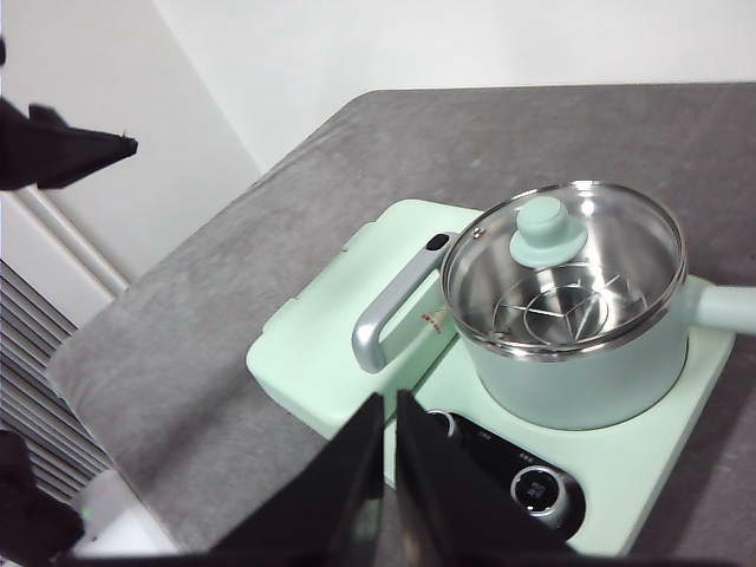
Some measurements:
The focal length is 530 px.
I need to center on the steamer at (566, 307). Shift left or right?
Easy: right.

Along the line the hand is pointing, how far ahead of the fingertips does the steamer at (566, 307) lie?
About 22.8 cm along the axis.

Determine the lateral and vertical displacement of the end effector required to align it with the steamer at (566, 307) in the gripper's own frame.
Shift 12.1 cm to the right and 7.6 cm down.

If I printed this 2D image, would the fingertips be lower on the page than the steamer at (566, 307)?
Yes.

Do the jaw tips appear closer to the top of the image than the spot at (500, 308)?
No.

